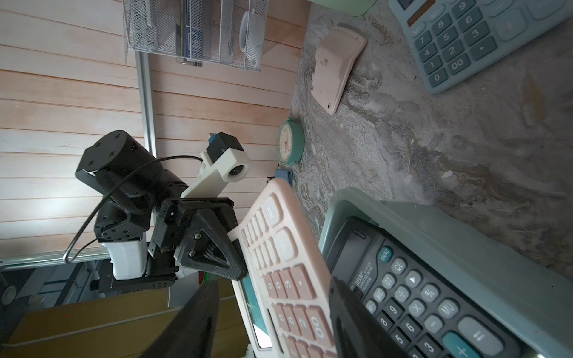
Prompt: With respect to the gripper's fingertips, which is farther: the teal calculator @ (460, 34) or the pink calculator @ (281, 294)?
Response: teal calculator

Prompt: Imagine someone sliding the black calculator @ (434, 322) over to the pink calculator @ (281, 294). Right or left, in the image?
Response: left

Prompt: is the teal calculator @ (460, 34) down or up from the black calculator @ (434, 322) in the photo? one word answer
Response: up

